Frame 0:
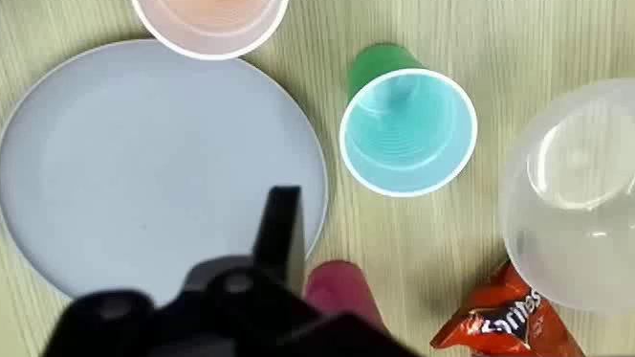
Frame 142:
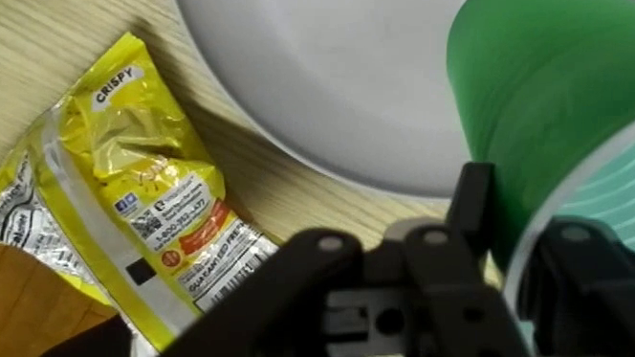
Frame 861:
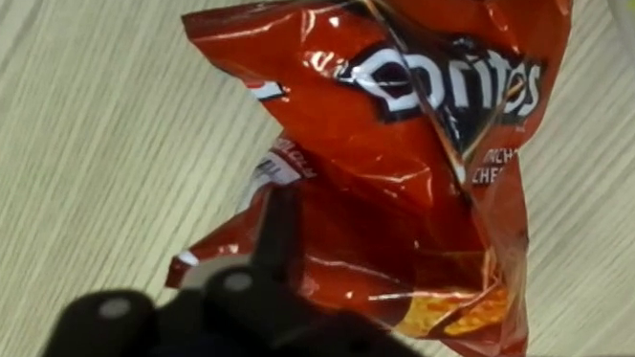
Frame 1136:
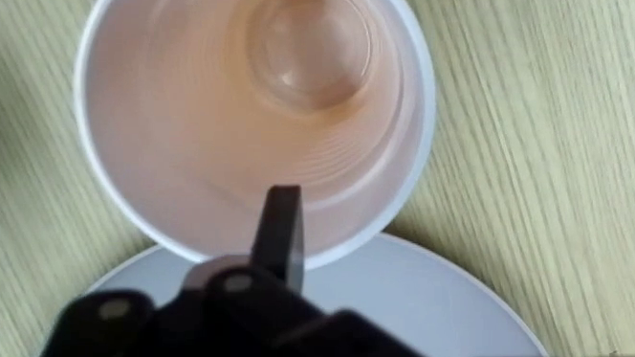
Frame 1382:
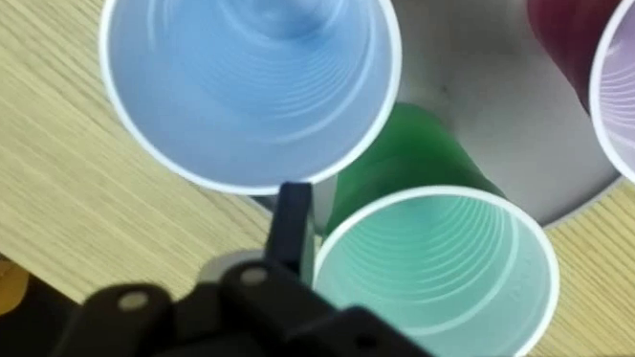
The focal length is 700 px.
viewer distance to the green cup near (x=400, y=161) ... 0.248 m.
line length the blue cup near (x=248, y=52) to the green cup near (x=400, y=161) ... 0.090 m.
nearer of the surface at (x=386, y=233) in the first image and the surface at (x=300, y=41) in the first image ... The surface at (x=300, y=41) in the first image.
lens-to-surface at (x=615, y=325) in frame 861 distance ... 0.308 m.
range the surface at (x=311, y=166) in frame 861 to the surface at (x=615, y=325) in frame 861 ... 0.178 m.
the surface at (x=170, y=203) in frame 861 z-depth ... 0.289 m.
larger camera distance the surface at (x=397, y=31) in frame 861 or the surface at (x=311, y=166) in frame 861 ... The surface at (x=311, y=166) in frame 861.
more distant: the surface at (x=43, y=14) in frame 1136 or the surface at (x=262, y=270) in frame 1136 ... The surface at (x=43, y=14) in frame 1136.
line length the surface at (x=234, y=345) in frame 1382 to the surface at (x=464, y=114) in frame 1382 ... 0.250 m.
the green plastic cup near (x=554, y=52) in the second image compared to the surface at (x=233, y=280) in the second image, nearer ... The green plastic cup near (x=554, y=52) in the second image.
